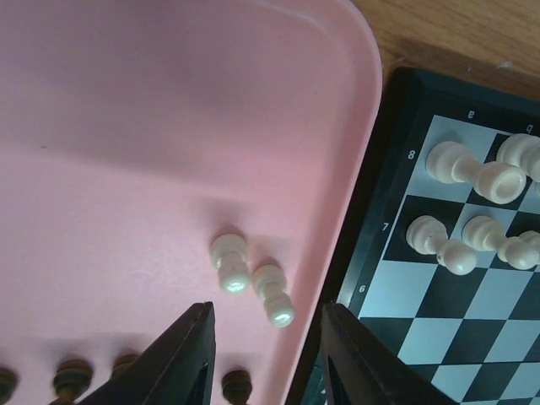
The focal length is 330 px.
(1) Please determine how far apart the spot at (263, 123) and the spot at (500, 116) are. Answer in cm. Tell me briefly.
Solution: Straight-line distance, the spot at (263, 123) to the spot at (500, 116): 9.6 cm.
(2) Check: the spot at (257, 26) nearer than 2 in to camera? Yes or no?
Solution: No
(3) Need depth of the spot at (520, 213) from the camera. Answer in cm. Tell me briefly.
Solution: Relative to the camera, the spot at (520, 213) sits at a depth of 15.5 cm.
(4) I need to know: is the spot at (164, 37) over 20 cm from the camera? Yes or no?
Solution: No
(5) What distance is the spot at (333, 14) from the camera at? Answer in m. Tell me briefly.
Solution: Seen from the camera, the spot at (333, 14) lies at a depth of 0.110 m.
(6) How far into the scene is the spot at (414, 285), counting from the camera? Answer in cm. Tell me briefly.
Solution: The spot at (414, 285) has a depth from the camera of 15.7 cm.
